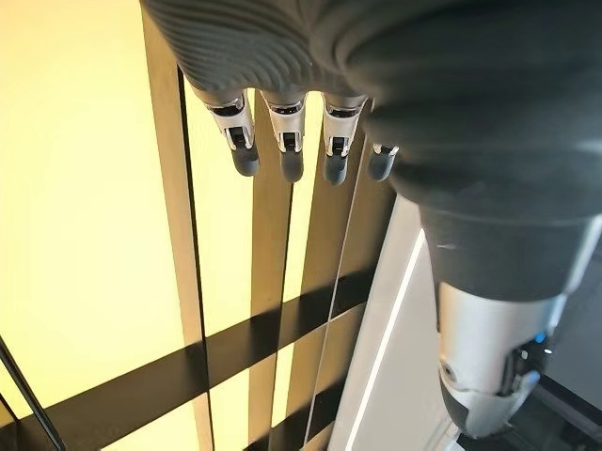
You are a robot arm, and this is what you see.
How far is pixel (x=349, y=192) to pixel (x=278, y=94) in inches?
about 32.9 in

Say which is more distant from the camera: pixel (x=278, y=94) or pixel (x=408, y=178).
pixel (x=278, y=94)

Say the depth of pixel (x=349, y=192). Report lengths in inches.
about 35.9 in

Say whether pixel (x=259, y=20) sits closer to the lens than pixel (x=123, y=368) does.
yes

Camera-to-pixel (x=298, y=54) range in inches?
about 3.0 in

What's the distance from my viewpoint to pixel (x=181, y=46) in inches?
about 3.1 in

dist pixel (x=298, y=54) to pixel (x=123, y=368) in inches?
about 36.9 in

